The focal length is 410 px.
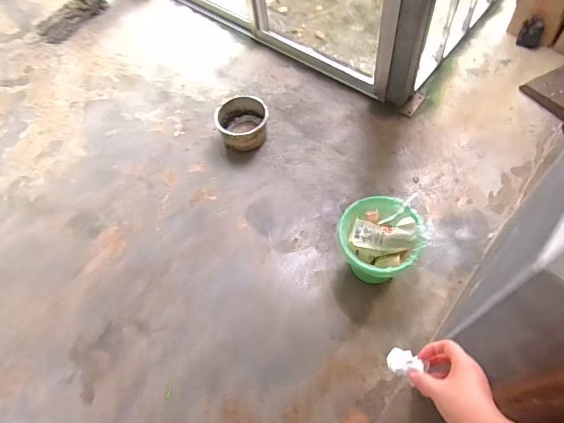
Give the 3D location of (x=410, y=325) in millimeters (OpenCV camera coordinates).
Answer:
(417, 370, 1344)

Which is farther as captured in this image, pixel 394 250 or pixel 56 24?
pixel 56 24

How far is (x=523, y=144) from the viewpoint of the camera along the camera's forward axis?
5.277ft

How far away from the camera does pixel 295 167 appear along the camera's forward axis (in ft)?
5.451

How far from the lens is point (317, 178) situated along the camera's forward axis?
1.633 meters

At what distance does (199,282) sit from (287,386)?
0.455 metres

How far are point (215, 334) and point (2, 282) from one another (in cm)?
80.7

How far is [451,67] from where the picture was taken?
1.846m

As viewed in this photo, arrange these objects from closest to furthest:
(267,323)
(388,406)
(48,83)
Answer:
1. (388,406)
2. (267,323)
3. (48,83)

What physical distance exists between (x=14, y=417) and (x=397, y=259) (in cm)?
129.2

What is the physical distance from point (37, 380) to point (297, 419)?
0.855 metres

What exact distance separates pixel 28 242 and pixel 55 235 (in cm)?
10.3

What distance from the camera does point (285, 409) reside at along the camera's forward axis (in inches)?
49.34

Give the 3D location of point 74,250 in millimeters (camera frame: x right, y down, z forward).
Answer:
(-773, 146, 1547)

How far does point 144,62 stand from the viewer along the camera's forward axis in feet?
6.610

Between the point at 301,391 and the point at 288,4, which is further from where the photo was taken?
the point at 288,4

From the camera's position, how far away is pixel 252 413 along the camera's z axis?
1.259 m

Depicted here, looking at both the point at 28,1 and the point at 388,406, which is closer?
the point at 388,406

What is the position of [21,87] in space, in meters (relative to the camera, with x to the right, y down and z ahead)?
(-1.262, -0.602, 2.010)

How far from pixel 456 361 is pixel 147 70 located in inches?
75.12

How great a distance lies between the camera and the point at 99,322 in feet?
4.662

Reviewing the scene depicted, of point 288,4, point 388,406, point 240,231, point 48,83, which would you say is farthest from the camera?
point 288,4

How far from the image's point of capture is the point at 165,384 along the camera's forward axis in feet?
4.306
